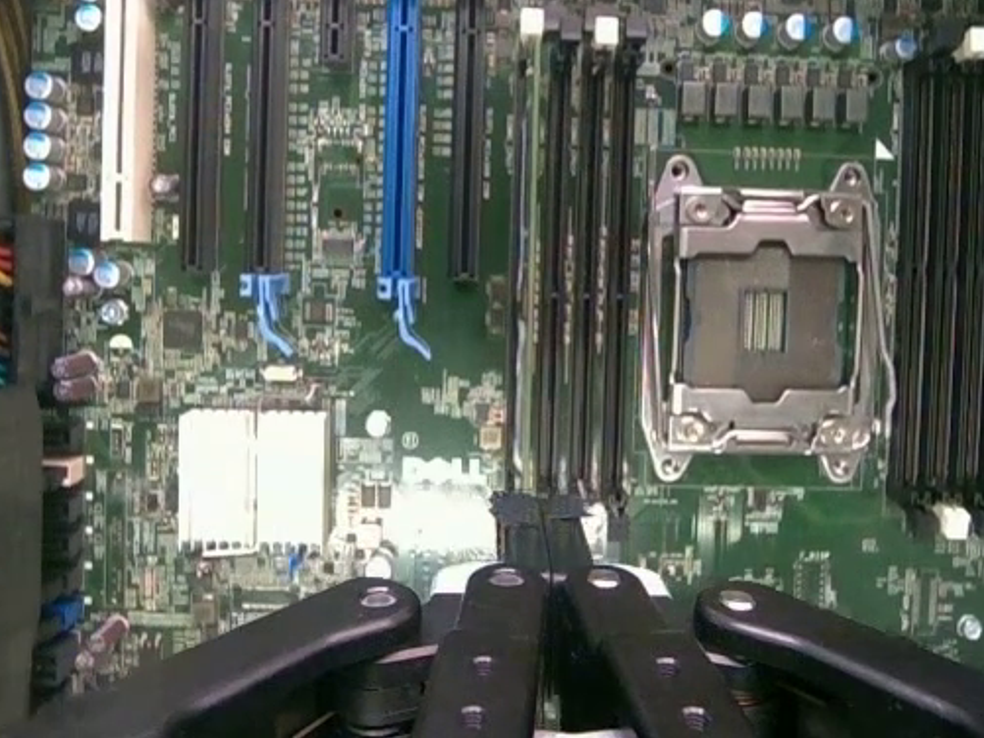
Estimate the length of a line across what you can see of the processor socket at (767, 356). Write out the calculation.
Actual span ≈ 8.4 cm
Opposite edges: (766, 454), (770, 189)
Span in the image = √((770 - 766)² + (454 - 189)²) = 265 px
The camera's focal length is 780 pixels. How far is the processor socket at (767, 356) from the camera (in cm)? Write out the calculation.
Distance from the camera = focal length × actual span / span in the image = 780 × 8.4 / 265 = 24.7 cm
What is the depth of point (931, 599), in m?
0.253
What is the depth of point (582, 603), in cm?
10.3
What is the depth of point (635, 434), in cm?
24.6
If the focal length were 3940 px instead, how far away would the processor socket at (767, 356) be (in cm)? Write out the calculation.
Distance from the camera = focal length × actual span / span in the image = 3940 × 8.4 / 265 = 124.9 cm
